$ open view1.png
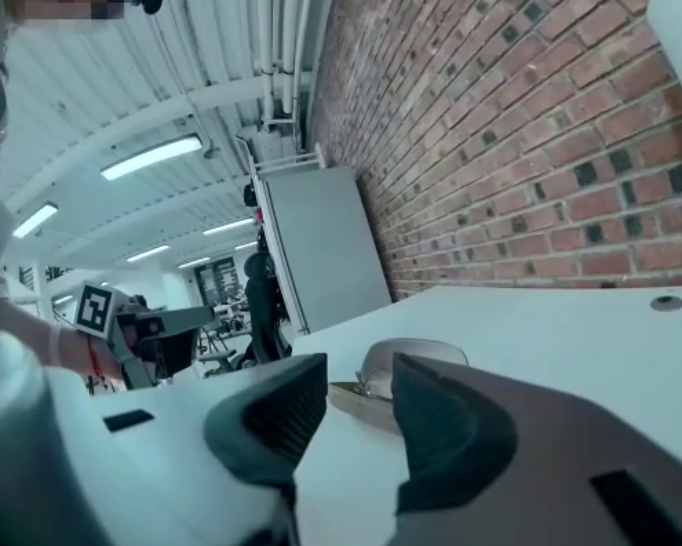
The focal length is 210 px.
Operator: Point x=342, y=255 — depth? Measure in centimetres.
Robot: 108.8 cm
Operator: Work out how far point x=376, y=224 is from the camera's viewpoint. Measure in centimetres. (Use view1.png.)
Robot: 118.0 cm
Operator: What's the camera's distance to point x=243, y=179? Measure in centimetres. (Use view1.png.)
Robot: 301.9 cm
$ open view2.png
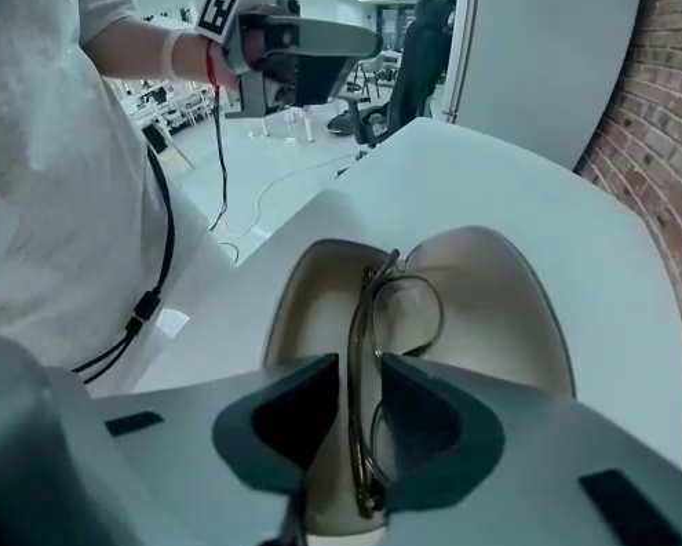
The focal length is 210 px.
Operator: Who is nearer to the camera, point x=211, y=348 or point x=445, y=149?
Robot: point x=211, y=348
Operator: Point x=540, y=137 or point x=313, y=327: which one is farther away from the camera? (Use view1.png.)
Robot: point x=313, y=327
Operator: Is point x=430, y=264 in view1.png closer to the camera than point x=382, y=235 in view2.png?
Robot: no
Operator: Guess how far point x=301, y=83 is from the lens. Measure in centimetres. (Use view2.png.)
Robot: 17.8 cm
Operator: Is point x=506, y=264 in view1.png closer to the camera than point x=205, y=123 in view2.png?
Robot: yes
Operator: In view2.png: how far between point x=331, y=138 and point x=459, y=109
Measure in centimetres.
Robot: 167.0 cm
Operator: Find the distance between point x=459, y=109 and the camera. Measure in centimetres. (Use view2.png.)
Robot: 52.9 cm
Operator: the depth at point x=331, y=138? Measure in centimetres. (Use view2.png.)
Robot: 189.1 cm
